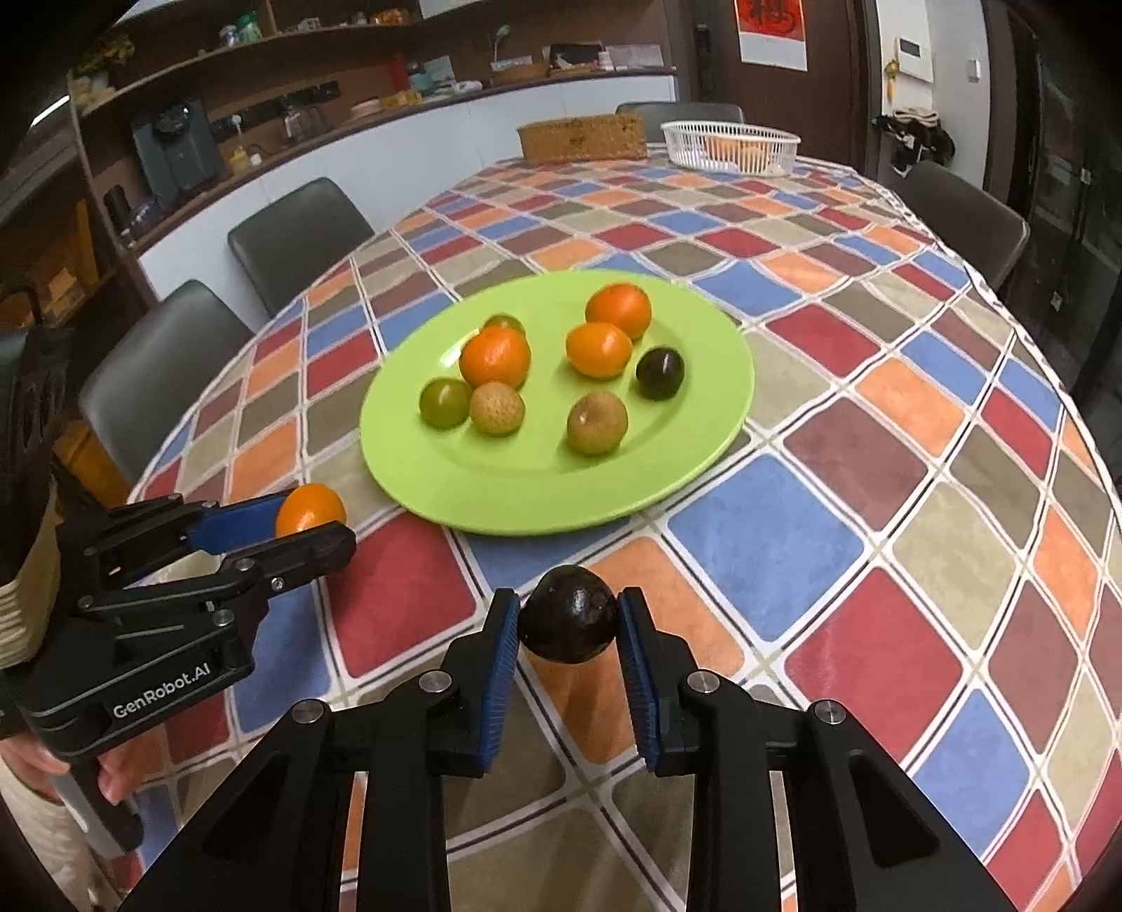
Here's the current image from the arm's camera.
If the small tan fruit near (496,410) and the dark avocado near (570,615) were slid sideways until both sat on one line of sight from the camera, which would be hidden behind the other, the small tan fruit near (496,410) or the dark avocado? Format: JSON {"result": "the small tan fruit"}
If the lens is focused on the dark fruit near (660,372), should I tell the photographer to turn the focus nearer or farther to sharpen the dark avocado? Format: JSON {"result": "nearer"}
